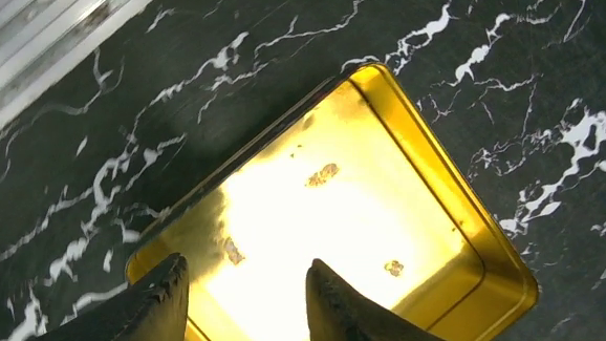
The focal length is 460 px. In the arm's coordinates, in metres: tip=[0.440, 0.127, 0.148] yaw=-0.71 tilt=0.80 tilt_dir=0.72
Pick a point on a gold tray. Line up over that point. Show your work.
Gold tray: pixel (344, 192)
Going straight down, the gripper lands at: (218, 224)
Error right in the image ≈ 0.079 m
Error up in the image ≈ 0.019 m
Image right, in the arm's axes = (cos(yaw), sin(yaw)) = (cos(-0.71), sin(-0.71)) = (0.758, -0.652)
Image up, in the arm's axes = (-sin(yaw), cos(yaw)) = (0.652, 0.758)
Move = error right × image right + error up × image up = 0.079 × (0.758, -0.652) + 0.019 × (0.652, 0.758) = (0.072, -0.037) m
Goal = tip + move = (0.440, 0.127) + (0.072, -0.037) = (0.512, 0.090) m
Length of the move = √(0.072² + (-0.037)²) = 0.081 m
Lined up before the move (within 0.02 m)? 0.081 ≥ 0.02, so no
